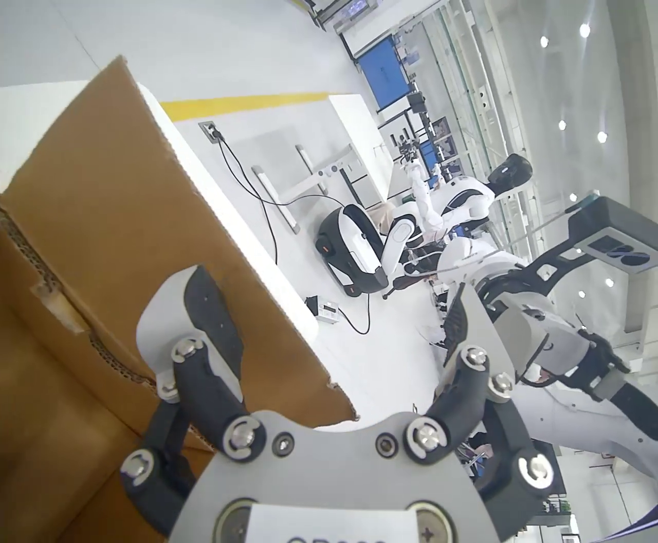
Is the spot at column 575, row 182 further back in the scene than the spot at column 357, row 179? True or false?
true

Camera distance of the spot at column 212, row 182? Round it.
0.5m

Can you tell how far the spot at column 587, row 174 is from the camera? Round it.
5.2m

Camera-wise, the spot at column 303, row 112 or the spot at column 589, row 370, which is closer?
the spot at column 589, row 370

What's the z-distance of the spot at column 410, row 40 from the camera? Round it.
5.6m

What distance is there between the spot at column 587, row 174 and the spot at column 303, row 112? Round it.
6.7m

